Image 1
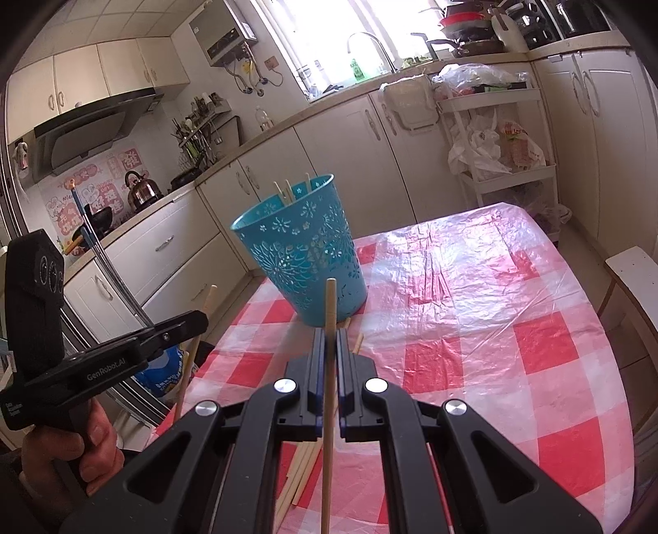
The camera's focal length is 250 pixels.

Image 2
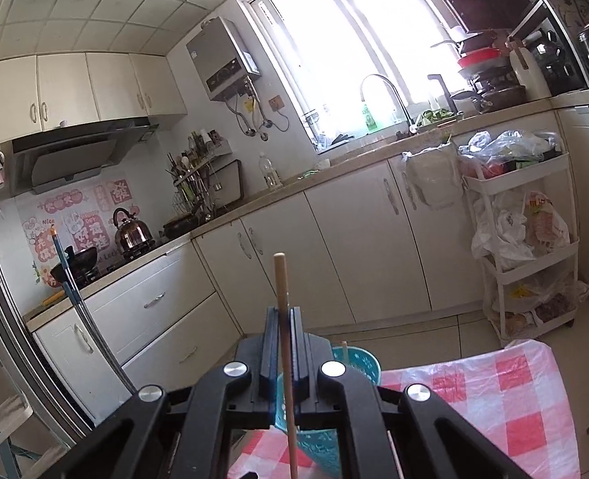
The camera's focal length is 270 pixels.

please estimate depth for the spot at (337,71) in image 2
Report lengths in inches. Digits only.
56.3
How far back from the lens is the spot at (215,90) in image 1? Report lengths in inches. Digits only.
54.2
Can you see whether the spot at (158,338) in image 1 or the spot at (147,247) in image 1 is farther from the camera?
spot at (147,247) in image 1
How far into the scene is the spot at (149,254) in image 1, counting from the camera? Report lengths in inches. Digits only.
40.9
